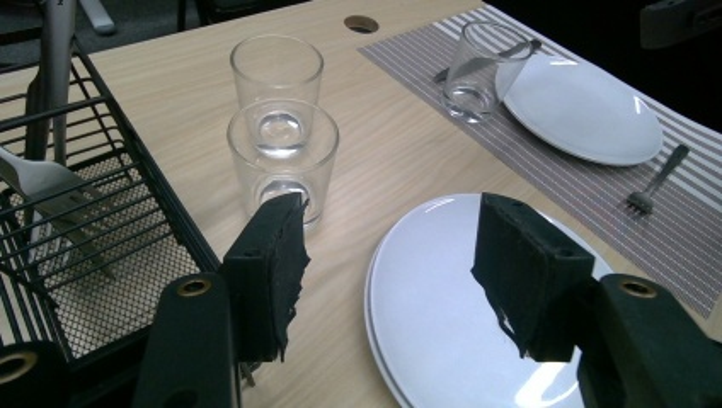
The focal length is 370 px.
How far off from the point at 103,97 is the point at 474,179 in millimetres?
308

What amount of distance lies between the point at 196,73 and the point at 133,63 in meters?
0.068

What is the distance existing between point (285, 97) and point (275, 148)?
4.1 cm

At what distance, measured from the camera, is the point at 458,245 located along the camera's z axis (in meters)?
0.307

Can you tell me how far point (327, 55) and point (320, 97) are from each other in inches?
3.32

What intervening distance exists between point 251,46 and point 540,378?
0.337 meters

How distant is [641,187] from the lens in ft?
1.302

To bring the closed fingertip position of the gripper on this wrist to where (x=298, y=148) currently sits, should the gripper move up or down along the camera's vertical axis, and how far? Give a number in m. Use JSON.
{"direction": "up", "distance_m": 0.051}

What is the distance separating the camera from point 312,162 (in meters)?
0.305

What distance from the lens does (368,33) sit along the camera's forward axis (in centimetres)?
51.1

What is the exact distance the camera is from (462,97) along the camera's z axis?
406 mm

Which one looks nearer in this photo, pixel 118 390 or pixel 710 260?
pixel 118 390

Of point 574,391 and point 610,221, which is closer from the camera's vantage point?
point 574,391

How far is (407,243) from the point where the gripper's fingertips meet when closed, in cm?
18.2

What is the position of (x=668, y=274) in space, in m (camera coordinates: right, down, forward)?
(0.281, 0.065, 0.331)

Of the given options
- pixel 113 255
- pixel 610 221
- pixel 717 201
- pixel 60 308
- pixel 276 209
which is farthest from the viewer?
pixel 717 201

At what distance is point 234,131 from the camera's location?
0.809 ft

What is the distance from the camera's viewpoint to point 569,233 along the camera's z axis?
32.2 centimetres

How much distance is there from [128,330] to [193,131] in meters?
0.189

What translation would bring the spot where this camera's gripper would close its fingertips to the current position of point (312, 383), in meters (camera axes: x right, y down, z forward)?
(-0.040, 0.109, 0.123)

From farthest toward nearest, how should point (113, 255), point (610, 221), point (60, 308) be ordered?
point (610, 221), point (113, 255), point (60, 308)

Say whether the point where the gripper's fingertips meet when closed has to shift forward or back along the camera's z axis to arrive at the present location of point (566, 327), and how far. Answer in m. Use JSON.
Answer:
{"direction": "back", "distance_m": 0.038}

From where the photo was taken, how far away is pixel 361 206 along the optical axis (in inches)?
12.83

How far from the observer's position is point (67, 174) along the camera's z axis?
20.6 centimetres

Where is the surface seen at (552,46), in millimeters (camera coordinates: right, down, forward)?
(297, -240, 560)

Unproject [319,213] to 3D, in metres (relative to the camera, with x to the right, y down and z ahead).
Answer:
(-0.031, 0.008, 0.295)

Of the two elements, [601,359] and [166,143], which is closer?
[601,359]
